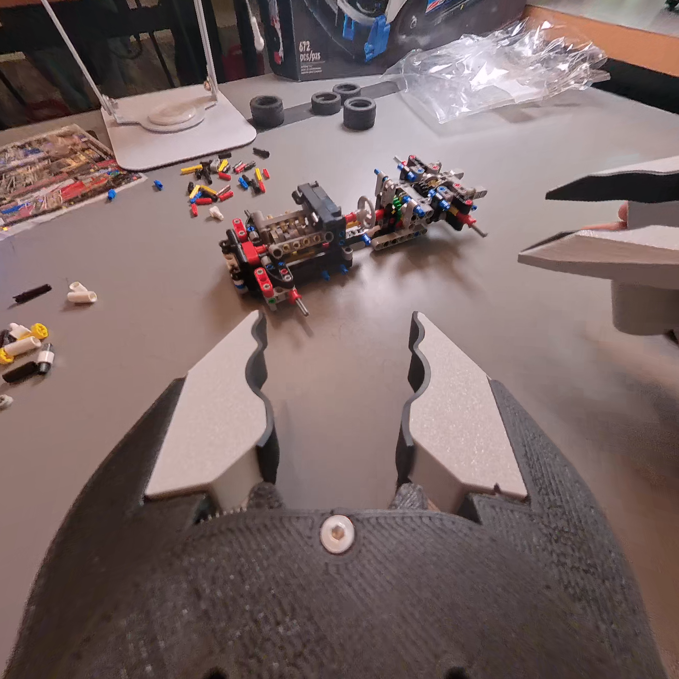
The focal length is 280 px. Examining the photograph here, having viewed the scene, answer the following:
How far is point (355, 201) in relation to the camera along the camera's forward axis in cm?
29.8

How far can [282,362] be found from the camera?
198 mm

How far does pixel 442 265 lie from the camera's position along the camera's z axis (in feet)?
0.812

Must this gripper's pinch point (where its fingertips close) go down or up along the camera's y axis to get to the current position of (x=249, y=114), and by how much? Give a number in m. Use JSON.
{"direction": "up", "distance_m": 0.312}

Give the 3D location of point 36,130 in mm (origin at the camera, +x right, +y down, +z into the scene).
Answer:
(-410, -283, 385)

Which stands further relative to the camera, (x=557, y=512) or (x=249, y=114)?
(x=249, y=114)

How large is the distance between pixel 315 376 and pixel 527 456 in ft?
0.455

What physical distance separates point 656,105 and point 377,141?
0.443 meters

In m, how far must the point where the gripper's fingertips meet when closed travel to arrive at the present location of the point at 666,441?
0.208

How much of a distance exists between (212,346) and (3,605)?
0.152m

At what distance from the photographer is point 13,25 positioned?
3.112 feet

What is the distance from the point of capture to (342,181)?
0.319 meters

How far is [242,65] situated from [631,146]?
196.8cm

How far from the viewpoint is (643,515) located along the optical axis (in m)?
0.149

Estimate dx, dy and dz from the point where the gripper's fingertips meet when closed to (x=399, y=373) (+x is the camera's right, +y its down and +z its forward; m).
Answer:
(0.040, 0.038, 0.041)

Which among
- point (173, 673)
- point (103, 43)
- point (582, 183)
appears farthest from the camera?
point (103, 43)

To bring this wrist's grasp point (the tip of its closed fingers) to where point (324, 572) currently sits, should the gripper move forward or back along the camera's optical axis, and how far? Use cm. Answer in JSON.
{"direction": "back", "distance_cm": 10.7}

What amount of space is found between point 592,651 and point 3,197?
508 mm

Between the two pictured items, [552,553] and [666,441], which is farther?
[666,441]

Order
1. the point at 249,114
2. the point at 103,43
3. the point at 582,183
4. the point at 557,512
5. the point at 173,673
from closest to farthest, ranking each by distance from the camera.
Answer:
the point at 173,673, the point at 557,512, the point at 582,183, the point at 249,114, the point at 103,43

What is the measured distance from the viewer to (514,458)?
6.7 cm

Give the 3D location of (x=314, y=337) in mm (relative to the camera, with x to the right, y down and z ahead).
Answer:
(-19, -2, 209)

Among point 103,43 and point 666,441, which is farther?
point 103,43

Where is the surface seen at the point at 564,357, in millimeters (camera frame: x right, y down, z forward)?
(158, 12, 199)

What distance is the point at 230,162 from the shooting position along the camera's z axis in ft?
1.116

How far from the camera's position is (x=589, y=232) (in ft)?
0.439

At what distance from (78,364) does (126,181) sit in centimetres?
23.6
